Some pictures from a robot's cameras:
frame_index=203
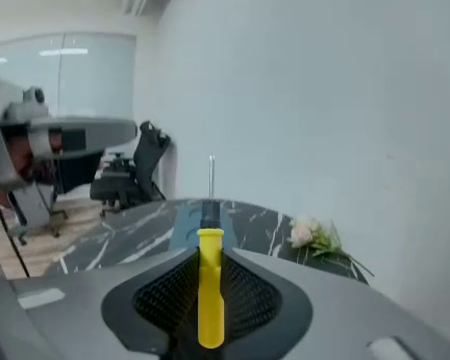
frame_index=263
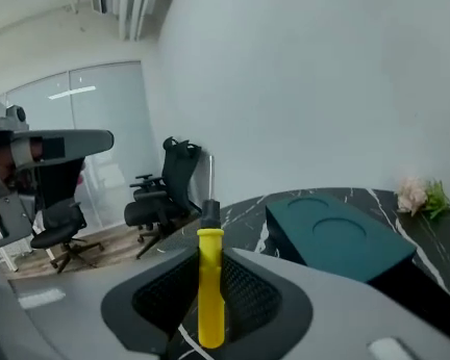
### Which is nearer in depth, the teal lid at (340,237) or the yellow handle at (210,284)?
yellow handle

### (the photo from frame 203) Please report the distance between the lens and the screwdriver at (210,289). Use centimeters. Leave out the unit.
9.7

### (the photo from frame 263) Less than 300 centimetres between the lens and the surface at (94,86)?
Yes

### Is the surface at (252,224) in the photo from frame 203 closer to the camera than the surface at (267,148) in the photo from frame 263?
Yes

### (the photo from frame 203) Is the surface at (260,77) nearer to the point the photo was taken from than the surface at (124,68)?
Yes

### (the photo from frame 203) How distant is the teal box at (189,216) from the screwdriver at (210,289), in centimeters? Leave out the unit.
32.0

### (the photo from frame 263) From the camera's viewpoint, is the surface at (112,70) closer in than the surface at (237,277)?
No

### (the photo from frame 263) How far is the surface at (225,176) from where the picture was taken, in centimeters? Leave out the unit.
114.2

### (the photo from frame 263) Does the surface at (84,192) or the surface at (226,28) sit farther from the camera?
surface at (84,192)

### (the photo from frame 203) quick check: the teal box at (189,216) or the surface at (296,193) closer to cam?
teal box at (189,216)

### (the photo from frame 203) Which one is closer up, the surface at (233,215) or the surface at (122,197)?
surface at (233,215)

